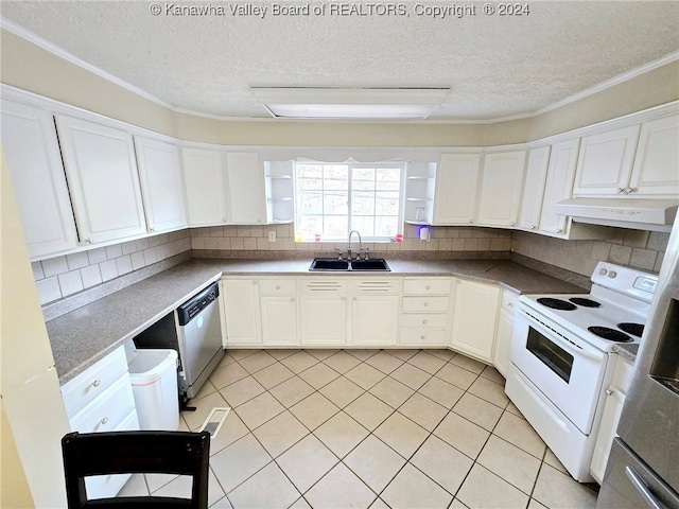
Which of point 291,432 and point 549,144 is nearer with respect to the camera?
point 291,432

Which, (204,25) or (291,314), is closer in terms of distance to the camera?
(204,25)

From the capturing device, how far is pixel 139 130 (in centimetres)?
203

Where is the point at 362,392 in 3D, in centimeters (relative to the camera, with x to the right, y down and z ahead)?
(19, 117, 229)

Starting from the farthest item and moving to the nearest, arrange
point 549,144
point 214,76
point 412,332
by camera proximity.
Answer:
point 412,332 → point 549,144 → point 214,76

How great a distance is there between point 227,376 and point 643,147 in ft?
11.3

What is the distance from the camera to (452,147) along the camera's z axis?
108 inches

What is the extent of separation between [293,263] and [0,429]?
7.46 ft

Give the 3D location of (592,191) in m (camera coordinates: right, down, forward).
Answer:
(1.78, -0.45, 1.91)

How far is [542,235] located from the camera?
8.89 ft

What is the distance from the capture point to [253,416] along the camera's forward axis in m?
2.05

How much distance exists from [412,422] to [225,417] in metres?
1.40

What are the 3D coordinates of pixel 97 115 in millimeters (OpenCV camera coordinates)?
(-1500, -863, 1676)

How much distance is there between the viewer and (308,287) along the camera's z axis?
2701 mm

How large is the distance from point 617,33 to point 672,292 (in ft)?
4.00

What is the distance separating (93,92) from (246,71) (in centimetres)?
97

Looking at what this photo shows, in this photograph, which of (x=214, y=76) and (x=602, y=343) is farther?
(x=214, y=76)

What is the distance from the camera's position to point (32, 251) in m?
1.34

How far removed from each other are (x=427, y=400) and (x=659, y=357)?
1.50 meters

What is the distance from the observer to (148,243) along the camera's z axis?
249cm

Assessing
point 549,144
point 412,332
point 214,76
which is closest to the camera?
point 214,76

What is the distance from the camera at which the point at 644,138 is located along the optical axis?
1601 mm

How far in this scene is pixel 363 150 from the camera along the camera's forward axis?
9.14 feet
